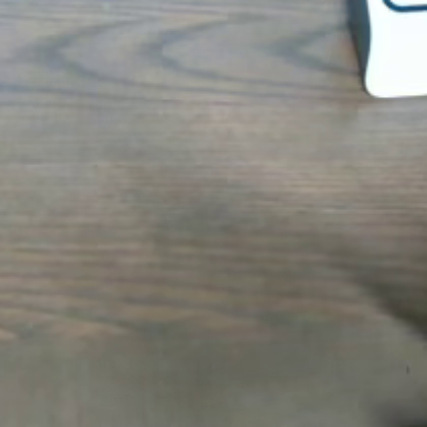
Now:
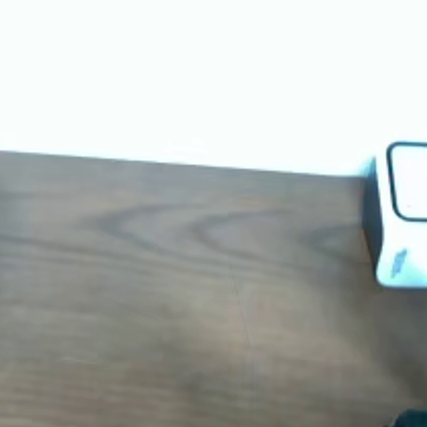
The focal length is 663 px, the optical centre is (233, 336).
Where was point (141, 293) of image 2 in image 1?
[93, 134]
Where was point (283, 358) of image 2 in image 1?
[264, 194]
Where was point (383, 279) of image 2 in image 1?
[373, 89]
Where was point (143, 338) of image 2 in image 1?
[100, 186]
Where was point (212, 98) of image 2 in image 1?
out of view
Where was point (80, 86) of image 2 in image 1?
out of view
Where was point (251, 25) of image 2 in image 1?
out of view
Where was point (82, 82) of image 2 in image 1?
out of view
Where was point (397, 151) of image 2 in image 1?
out of view
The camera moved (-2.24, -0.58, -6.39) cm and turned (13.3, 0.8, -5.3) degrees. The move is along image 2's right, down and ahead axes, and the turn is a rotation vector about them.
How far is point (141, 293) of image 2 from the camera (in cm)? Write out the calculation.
Same point in image 1: (93, 134)
Lens distortion: small
Corrected for the turn = (93, 134) rotated by (-13.3, -0.8, 5.3) degrees = (101, 281)
Disparity in x = 101 - 141 = -40 px
Pixels from centre = 101 - 233 = -132 px
Depth = (focal length × move right - pixels from centre × move ahead) / disparity = (663 × (-2.24) - (-132) × (-6.39)) / (-40) = (-1485.12 - 843.48) / (-40) = -2328.6 / (-40) = 58.2 cm
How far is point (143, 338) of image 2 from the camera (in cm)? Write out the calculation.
Same point in image 1: (100, 186)
Lens distortion: small
Corrected for the turn = (100, 186) rotated by (-13.3, -0.8, 5.3) degrees = (101, 330)
Disparity in x = 101 - 143 = -42 px
Pixels from centre = 101 - 233 = -132 px
Depth = (focal length × move right - pixels from centre × move ahead) / disparity = (663 × (-2.24) - (-132) × (-6.39)) / (-42) = (-1485.12 - 843.48) / (-42) = -2328.6 / (-42) = 55.4 cm
